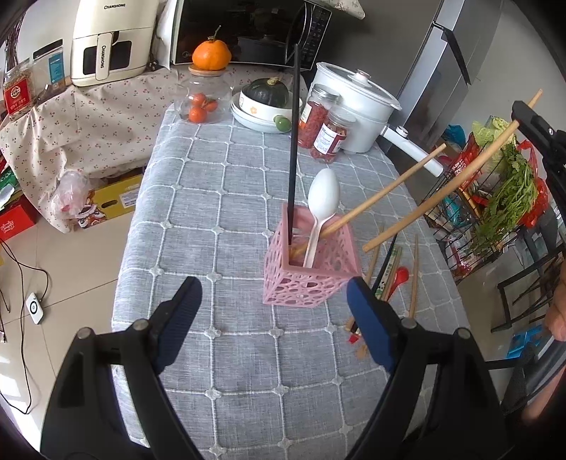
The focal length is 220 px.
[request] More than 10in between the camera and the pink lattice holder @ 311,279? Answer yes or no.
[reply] No
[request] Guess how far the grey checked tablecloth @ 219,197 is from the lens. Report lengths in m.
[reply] 0.319
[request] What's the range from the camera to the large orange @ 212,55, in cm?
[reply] 31.3
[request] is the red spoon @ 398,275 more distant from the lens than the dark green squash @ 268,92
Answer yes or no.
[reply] No
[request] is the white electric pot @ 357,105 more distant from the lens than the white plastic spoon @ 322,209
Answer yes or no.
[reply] Yes
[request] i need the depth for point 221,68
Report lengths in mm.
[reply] 352
